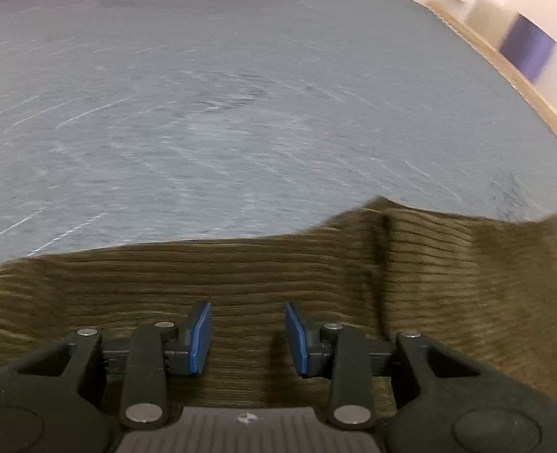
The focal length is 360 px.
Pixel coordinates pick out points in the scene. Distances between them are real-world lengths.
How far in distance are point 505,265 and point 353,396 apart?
0.244 metres

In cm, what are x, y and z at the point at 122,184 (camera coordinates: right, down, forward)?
(-12.2, -3.3, 25.7)

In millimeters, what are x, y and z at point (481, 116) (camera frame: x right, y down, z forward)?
(401, -211, 583)

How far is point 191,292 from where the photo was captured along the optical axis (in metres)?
0.190

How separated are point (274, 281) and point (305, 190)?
0.129 meters

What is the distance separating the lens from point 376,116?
438 mm

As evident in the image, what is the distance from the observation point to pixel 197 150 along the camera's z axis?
30.5 centimetres

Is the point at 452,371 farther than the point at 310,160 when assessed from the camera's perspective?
No

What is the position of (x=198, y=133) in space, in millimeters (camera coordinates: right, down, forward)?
(-75, -88, 319)

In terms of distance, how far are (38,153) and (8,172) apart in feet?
0.106

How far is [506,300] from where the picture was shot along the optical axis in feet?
0.736

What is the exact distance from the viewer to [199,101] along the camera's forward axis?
0.351 metres

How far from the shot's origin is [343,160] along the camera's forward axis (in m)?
0.356

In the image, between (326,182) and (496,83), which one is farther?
(496,83)

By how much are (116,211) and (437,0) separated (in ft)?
5.034

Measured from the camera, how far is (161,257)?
0.194 m

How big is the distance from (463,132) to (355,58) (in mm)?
221

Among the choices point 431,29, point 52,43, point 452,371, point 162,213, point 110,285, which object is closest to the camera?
point 452,371

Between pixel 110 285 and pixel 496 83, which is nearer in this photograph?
pixel 110 285

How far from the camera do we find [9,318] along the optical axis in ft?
0.393

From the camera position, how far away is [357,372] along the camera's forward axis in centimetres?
7.9

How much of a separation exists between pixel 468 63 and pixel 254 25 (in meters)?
0.651

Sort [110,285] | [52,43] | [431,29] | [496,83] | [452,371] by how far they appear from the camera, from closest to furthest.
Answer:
[452,371] < [110,285] < [52,43] < [496,83] < [431,29]
